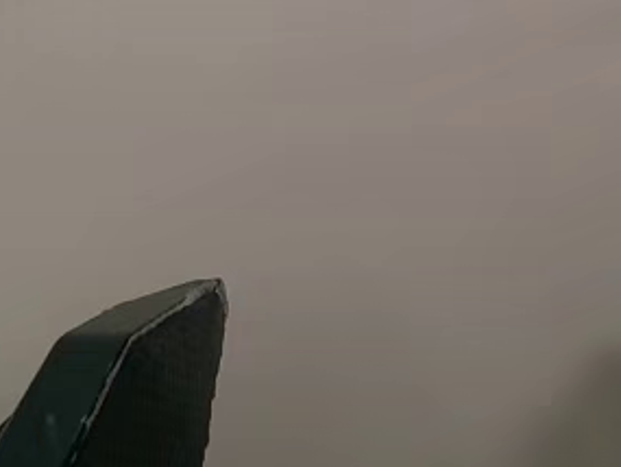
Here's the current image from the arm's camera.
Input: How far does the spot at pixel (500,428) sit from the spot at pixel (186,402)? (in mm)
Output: About 50 mm apart.
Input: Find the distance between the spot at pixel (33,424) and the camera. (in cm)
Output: Roughly 6.8 cm.
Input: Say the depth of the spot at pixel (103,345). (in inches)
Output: Somewhere near 3.0 in.
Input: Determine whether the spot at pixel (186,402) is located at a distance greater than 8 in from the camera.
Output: No
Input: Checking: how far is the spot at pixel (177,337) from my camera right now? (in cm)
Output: 8.7 cm, roughly.
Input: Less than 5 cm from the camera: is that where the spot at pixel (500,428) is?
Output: No
